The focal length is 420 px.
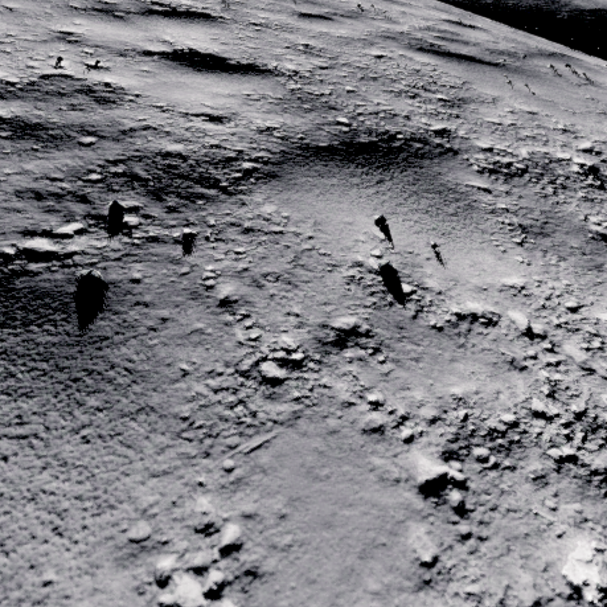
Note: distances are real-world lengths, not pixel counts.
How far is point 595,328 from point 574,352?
0.51 feet

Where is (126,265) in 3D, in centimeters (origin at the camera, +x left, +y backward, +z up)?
(44, -105, 10)

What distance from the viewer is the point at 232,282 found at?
1.07 metres

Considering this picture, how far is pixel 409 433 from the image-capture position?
2.82 feet

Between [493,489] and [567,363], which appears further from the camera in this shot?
[567,363]

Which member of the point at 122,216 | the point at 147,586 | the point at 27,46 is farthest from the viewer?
the point at 27,46

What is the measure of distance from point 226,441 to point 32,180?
0.99 m

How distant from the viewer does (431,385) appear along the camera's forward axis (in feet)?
3.12

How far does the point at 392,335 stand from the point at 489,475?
35 cm

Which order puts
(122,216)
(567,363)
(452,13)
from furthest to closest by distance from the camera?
(452,13) → (122,216) → (567,363)

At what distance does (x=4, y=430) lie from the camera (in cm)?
74

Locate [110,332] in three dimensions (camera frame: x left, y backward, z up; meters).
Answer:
(0.40, -0.90, -0.06)

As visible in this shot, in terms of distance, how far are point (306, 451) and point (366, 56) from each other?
3028mm

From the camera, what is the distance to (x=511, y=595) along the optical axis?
0.69 meters

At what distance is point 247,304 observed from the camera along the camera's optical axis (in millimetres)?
1025

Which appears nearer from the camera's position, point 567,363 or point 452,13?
point 567,363

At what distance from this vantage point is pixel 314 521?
0.72 meters

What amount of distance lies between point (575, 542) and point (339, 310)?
0.63 m

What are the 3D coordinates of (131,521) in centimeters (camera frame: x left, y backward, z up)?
(26, -68, -33)

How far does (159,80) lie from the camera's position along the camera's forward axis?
1.94 meters

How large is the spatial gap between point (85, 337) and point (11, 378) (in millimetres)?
140

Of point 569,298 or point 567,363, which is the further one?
point 569,298

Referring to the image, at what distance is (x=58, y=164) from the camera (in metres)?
1.30
